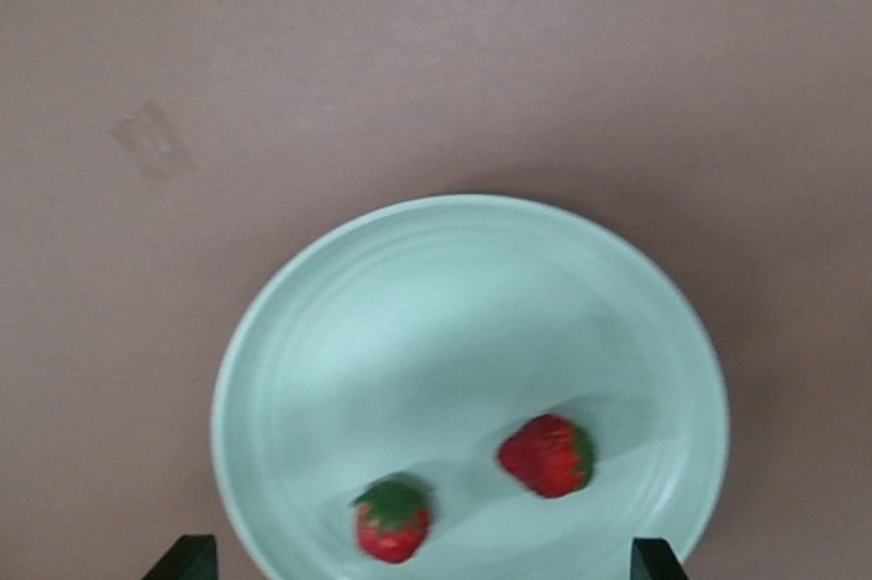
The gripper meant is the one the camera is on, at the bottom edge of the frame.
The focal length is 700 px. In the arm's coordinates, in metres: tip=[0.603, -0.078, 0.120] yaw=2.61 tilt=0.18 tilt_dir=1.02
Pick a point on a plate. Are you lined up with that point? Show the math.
Plate: at (427, 325)
Spot straight below the gripper: (445, 362)
Offset right in the image ≈ -0.006 m
Offset up in the image ≈ 0.016 m
Image right, in the arm's axes = (cos(yaw), sin(yaw)) = (cos(2.61), sin(2.61)) = (-0.862, 0.507)
Image up, in the arm's axes = (-sin(yaw), cos(yaw)) = (-0.507, -0.862)
Move = offset right * image right + offset up * image up = -0.006 * (-0.862, 0.507) + 0.016 * (-0.507, -0.862) = (-0.003, -0.017) m
Goal = tip + move = (0.603, -0.078) + (-0.003, -0.017) = (0.600, -0.095) m
Length of the move = sqrt((-0.003)^2 + (-0.017)^2) = 0.017 m
Lined up (within 0.02 m)? 0.017 < 0.02, so yes
